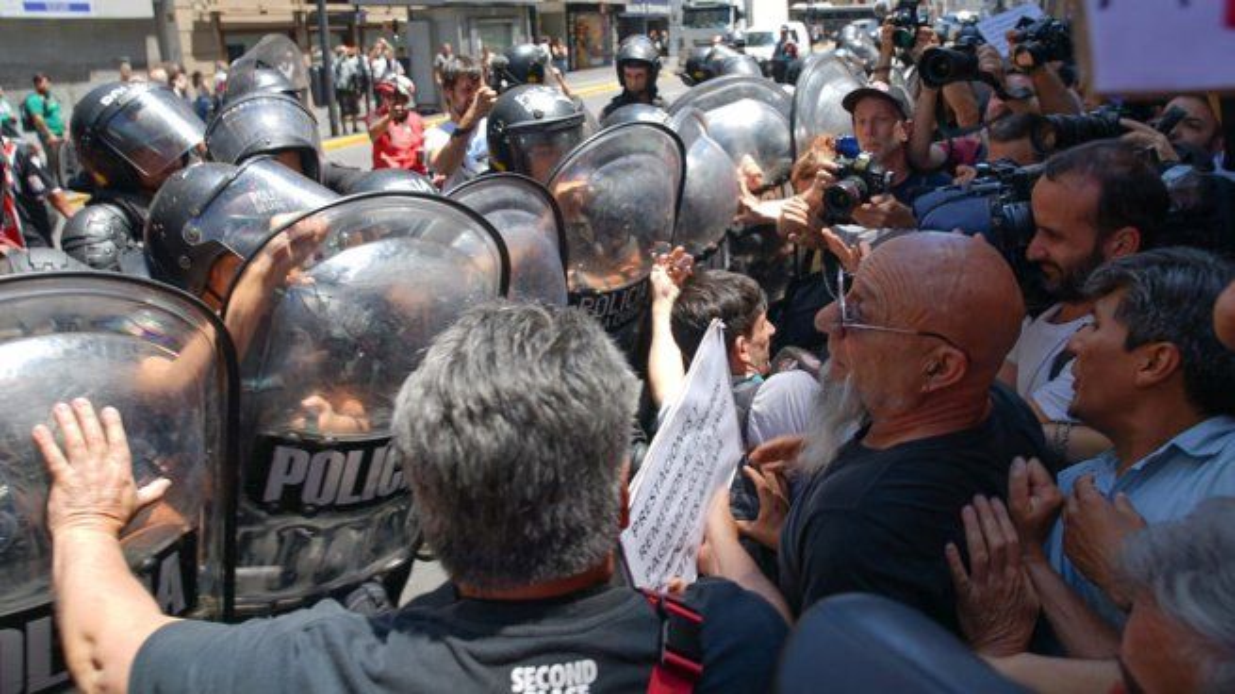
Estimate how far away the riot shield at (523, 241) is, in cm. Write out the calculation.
Opposite edges: (484, 175), (566, 303)
Real size ≈ 37.4 cm
Size in pixels = sqrt((566 - 484)^2 + (303 - 175)^2) = 152 px
Focal length ≈ 1040 px
Depth = focal length * real size / size in pixels = 1040 * 37.4 / 152 = 255.9 cm
